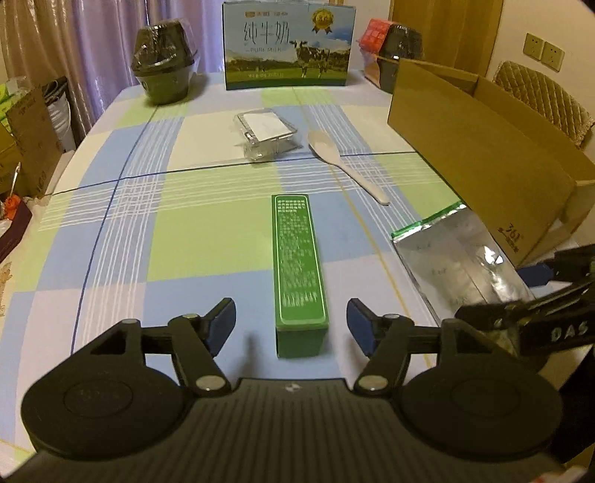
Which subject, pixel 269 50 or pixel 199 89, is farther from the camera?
pixel 199 89

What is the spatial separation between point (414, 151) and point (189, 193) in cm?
34.0

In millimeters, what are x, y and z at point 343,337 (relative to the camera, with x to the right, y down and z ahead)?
(39, 78, 201)

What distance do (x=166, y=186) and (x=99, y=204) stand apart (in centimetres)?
9.5

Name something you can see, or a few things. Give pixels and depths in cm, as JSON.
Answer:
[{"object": "desk", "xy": [193, 230], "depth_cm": 27.0}, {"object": "green box", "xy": [301, 275], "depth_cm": 17.0}]

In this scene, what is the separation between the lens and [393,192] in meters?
0.33

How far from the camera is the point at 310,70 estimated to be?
1.741ft

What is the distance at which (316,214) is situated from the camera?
0.961ft

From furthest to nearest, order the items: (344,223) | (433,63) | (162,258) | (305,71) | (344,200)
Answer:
(433,63) → (305,71) → (344,200) → (344,223) → (162,258)

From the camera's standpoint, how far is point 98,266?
231 millimetres

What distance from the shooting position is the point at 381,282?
23.7 centimetres

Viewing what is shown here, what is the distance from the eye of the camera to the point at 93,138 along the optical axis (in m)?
0.40

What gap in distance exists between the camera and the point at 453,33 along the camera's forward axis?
0.63m

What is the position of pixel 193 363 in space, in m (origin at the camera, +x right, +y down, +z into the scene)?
(-0.027, 0.035, 0.068)

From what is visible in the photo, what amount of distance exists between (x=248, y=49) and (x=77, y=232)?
46.0cm

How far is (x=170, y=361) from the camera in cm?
17.5

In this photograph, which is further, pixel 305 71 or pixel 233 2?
pixel 305 71

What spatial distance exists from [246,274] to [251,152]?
18.0 cm
